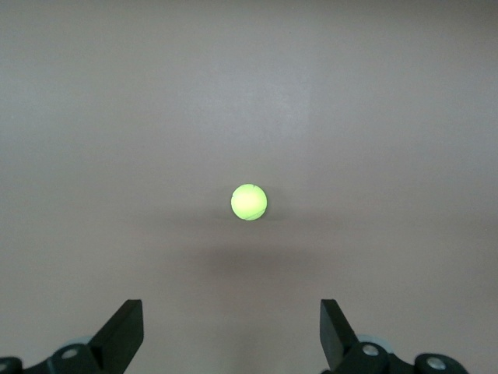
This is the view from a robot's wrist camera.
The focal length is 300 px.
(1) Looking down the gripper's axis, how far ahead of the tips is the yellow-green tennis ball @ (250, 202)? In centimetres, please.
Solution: 37.1
